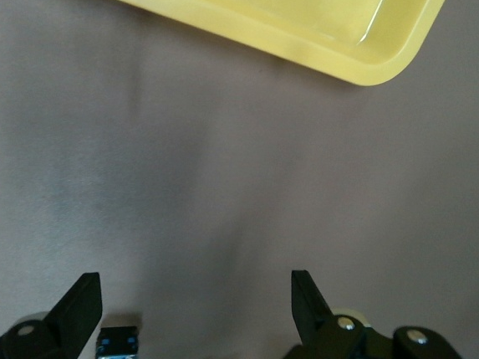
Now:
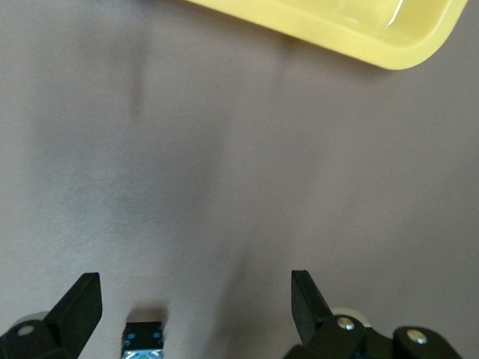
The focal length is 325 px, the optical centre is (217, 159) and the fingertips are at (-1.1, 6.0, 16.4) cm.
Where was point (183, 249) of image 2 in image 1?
[159, 255]
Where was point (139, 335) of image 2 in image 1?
[113, 340]
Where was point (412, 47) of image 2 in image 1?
[382, 64]
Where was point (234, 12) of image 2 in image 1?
[222, 33]
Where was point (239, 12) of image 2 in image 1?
[227, 33]
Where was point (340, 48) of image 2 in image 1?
[315, 66]
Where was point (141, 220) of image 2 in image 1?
[116, 228]
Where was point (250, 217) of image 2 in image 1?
[231, 220]
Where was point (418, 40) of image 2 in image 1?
[388, 58]
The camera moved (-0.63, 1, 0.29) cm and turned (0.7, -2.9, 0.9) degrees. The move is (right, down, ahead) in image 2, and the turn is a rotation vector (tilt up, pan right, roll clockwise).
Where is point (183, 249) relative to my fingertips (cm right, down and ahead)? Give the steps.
Same point in image 1: (159, 255)
Lens distortion: small, but there's too little parallax to triangulate reliably
Depth by eye ≈ 27.3 cm
Right of the camera = (x - centre x) · depth / focal length = (183 - 217) · 27.3 / 325 = -2.9 cm
Down from the camera = (y - centre y) · depth / focal length = (249 - 159) · 27.3 / 325 = 7.6 cm
Offset = (right, down, depth) - fingertips = (-2.9, 7.6, 27.3) - (-1.1, 6.0, 16.4) = (-1.8, 1.6, 10.9) cm
Between the fingers? no
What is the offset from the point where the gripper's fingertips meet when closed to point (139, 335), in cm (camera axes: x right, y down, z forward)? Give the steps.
Same point in image 1: (113, 340)
Lens distortion: small
Corrected for the turn = (113, 340) rotated by (-0.7, 2.9, -0.9) degrees = (133, 344)
Shift in y = 344 - 335 = 9 px, too small to triangulate
Depth by eye ≈ 28.4 cm
Right of the camera = (x - centre x) · depth / focal length = (139 - 217) · 28.4 / 325 = -6.8 cm
Down from the camera = (y - centre y) · depth / focal length = (335 - 159) · 28.4 / 325 = 15.4 cm
Offset = (right, down, depth) - fingertips = (-6.8, 15.4, 28.4) - (-1.1, 6.0, 16.4) = (-5.7, 9.4, 12.0) cm
Between the fingers? no
